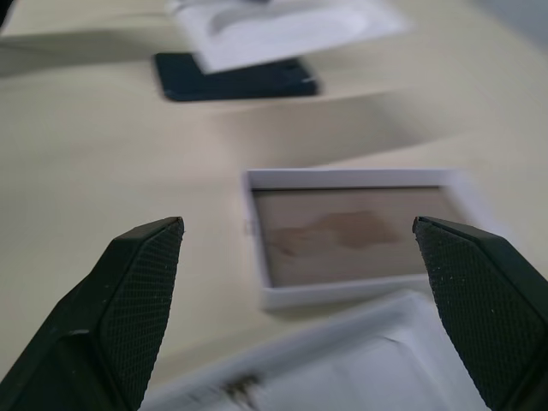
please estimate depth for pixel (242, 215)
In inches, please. I'd say 8.8 inches.
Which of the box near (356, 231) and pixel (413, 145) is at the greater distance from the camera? Probably pixel (413, 145).
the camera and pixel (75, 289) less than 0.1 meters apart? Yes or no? yes
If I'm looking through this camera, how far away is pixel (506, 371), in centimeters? The depth is 6.3 centimeters.
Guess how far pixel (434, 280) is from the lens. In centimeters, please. The camera is 9.1 centimeters from pixel (434, 280).
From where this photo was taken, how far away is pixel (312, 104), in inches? It's 13.1 inches away.
